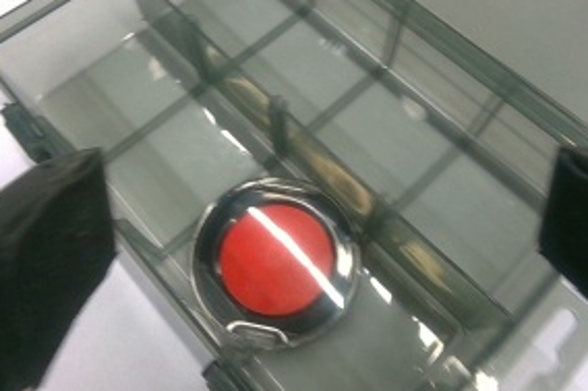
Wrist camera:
In this image, is the round red compact narrower than 3 cm?
a: Yes
b: No
Answer:
b: No
